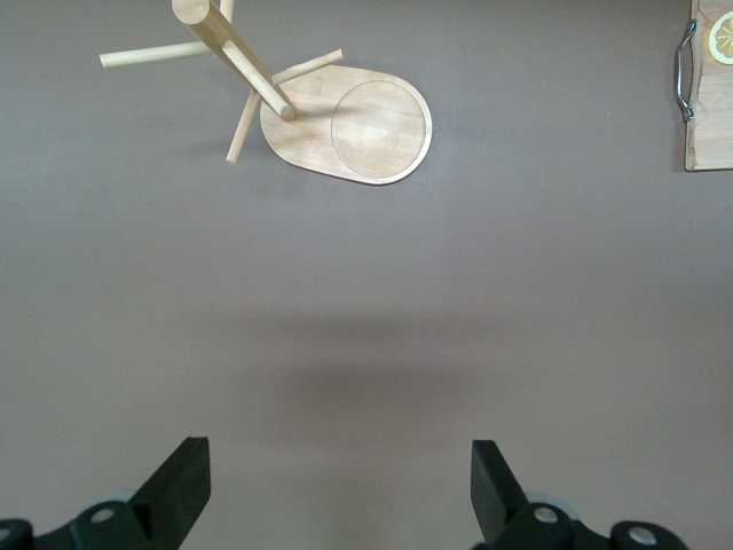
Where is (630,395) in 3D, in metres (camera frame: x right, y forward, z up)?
(0.358, 0.605, -0.159)

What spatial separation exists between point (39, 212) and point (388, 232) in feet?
1.553

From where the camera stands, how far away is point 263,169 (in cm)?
58.1

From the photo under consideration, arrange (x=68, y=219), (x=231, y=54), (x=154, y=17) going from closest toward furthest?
(x=231, y=54), (x=154, y=17), (x=68, y=219)

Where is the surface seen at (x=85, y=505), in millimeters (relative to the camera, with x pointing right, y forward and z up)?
(-422, 651, -335)

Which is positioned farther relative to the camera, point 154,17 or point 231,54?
point 154,17

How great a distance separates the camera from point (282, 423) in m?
0.625

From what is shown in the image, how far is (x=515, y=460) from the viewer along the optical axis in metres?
0.623

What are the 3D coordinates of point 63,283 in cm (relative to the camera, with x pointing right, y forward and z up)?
(-42.3, 60.8, -0.5)

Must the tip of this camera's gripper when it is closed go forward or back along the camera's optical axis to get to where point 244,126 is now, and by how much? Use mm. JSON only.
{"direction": "forward", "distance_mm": 263}

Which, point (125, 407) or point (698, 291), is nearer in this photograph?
point (698, 291)

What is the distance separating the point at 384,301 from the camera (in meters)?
0.599

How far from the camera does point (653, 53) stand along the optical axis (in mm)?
547

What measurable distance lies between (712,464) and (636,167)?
16.81 inches

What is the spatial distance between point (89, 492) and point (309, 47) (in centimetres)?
70.0

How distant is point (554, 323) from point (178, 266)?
515 millimetres

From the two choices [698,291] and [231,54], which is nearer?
[231,54]

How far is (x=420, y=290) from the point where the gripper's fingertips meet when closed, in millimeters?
441

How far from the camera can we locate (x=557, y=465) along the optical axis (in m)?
0.622

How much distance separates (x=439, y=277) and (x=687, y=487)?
0.463 metres

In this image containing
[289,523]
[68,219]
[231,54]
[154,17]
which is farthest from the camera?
[289,523]

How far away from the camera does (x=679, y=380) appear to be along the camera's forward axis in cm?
60.1

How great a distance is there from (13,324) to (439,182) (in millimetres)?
622

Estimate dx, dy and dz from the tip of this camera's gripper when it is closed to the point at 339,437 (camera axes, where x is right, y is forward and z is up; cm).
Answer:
(-3.3, 46.1, -16.0)

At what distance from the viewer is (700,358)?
59.6cm

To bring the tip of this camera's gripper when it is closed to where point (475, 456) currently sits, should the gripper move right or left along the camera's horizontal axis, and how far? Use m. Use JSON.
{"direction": "right", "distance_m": 0.045}

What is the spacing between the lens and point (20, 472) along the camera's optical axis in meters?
0.647
